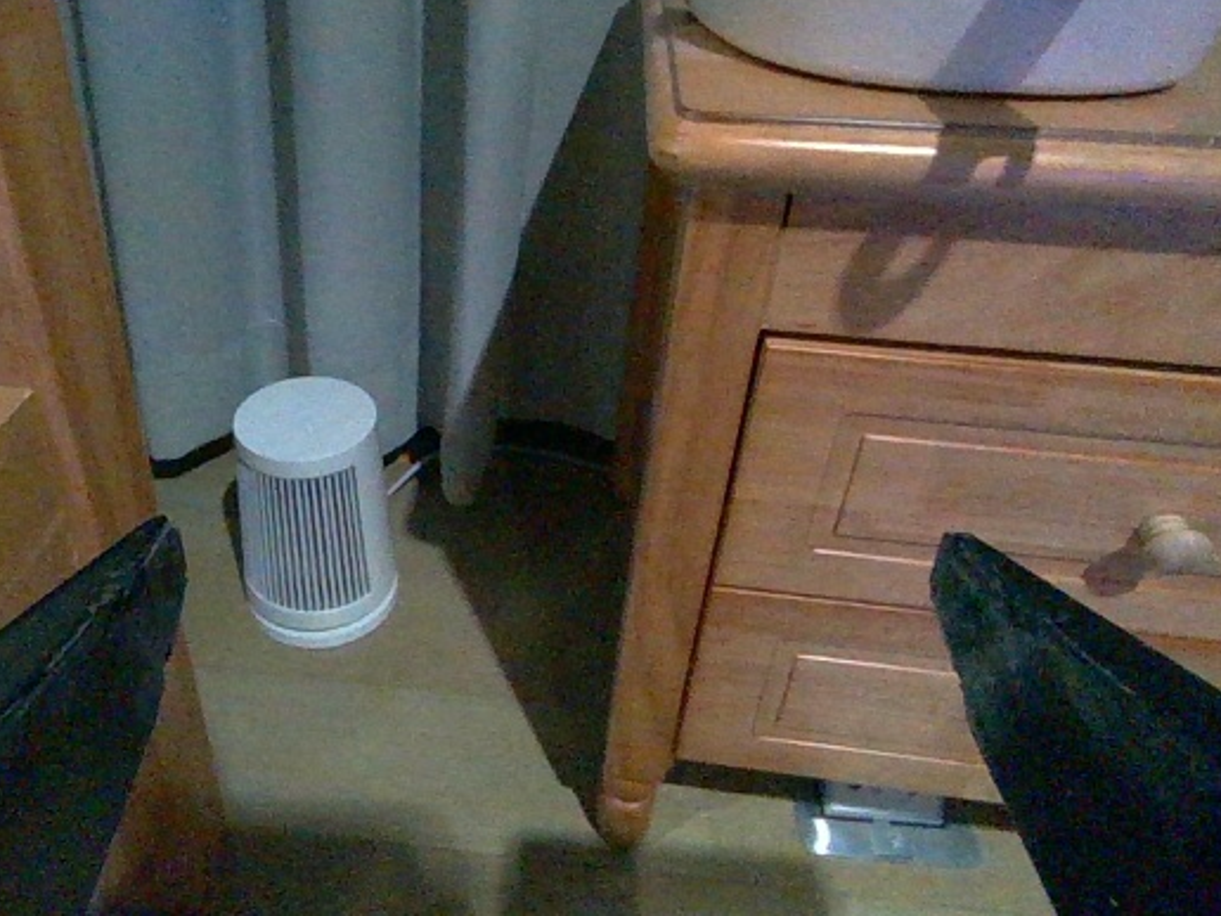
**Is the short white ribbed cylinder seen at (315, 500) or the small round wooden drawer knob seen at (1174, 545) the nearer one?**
The small round wooden drawer knob

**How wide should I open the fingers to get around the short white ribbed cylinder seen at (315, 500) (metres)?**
Approximately 0.124 metres

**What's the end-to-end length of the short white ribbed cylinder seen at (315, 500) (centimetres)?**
Approximately 22.8 centimetres

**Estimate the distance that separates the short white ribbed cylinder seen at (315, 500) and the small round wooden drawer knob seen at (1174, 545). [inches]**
Approximately 20.9 inches

